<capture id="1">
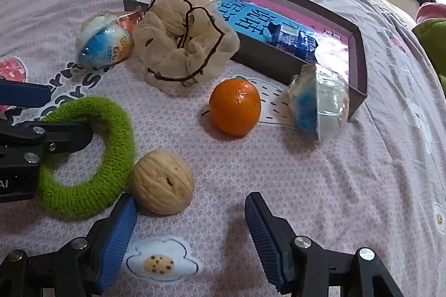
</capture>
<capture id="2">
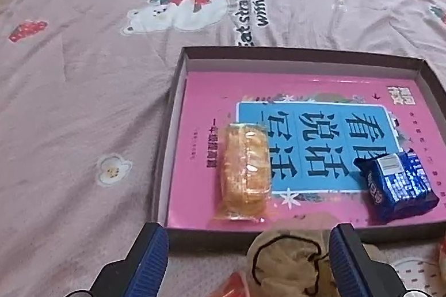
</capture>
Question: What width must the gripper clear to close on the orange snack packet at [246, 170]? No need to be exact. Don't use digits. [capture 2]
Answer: Forty-two millimetres

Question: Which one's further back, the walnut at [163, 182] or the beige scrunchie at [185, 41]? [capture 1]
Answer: The beige scrunchie

